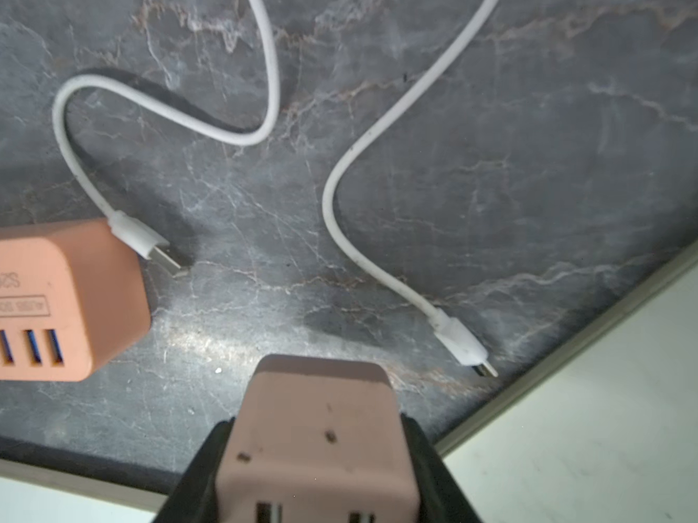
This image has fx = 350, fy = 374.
Prompt: how far is the hand from the beige adapter @ (22, 301) at the finger tips
[A] 0.191 meters
[B] 0.107 meters
[C] 0.060 meters
Response: B

